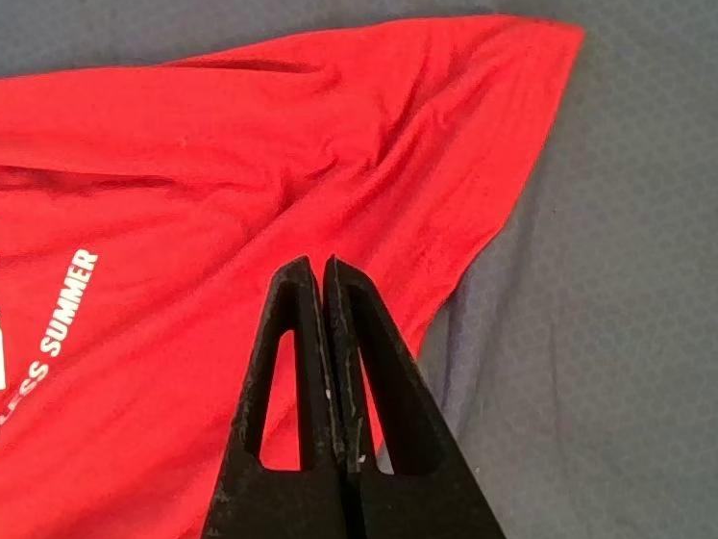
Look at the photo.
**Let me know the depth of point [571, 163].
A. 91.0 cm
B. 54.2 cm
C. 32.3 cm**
C

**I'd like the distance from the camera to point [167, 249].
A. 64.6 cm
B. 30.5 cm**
B

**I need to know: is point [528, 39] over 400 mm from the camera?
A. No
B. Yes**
A

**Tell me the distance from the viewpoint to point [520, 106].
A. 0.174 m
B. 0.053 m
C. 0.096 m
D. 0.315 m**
D

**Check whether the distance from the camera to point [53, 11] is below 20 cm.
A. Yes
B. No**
B

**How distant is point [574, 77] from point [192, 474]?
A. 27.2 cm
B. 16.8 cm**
A

